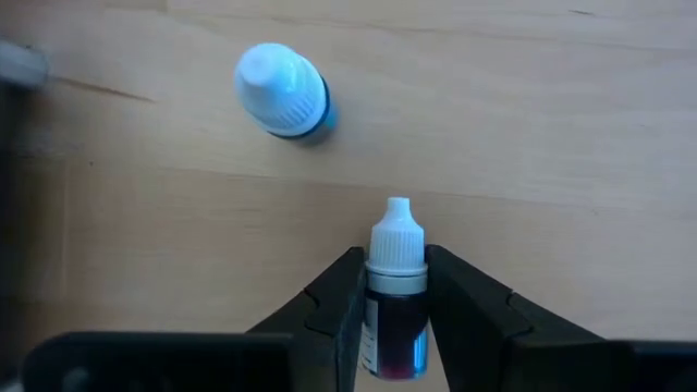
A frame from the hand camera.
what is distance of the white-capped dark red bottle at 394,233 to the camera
9 centimeters

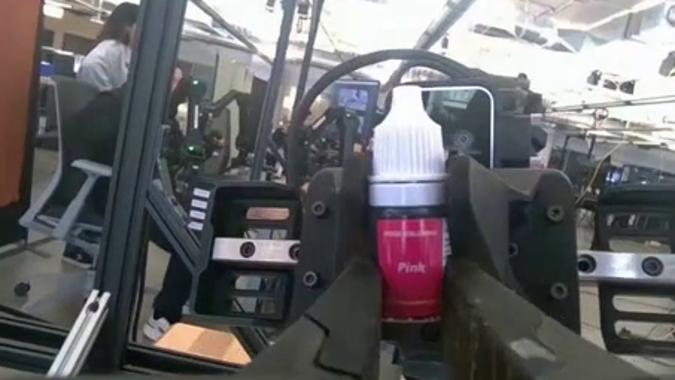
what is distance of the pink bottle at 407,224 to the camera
10 centimeters

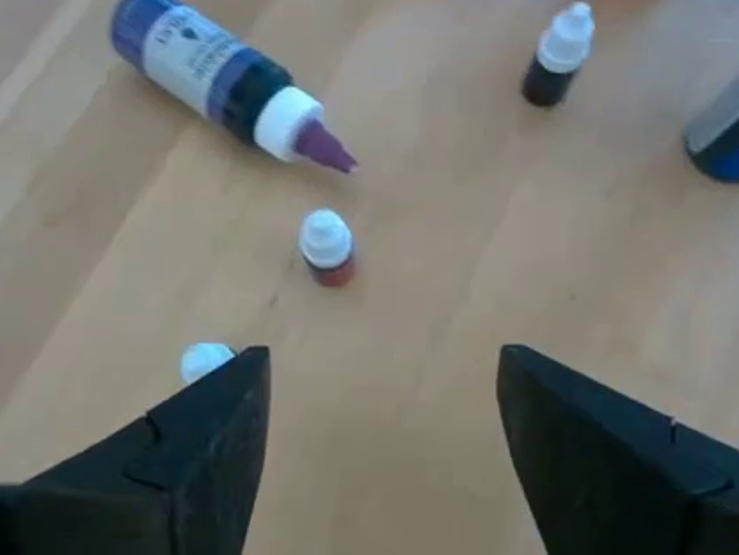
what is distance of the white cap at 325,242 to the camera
19 centimeters

